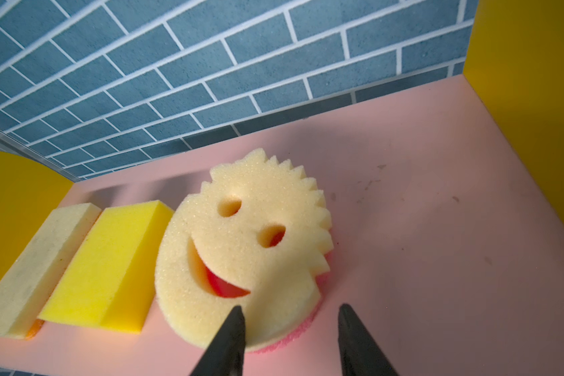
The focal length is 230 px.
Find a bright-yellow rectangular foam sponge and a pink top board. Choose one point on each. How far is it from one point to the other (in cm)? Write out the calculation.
Bright-yellow rectangular foam sponge: at (103, 292), depth ≈ 15.2 cm
Pink top board: at (464, 277), depth ≈ 11.0 cm
Difference across the image ≈ 21.3 cm
Depth difference = 15.2 - 11.0 = 4.2 cm
Total distance = √(difference across the image² + depth difference²) = √(21.3² + 4.2²) = 21.7 cm
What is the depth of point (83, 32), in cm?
31.5
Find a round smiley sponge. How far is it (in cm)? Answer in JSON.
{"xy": [246, 244], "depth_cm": 10.9}
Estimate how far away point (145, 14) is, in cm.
28.8
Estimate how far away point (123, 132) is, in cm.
47.1
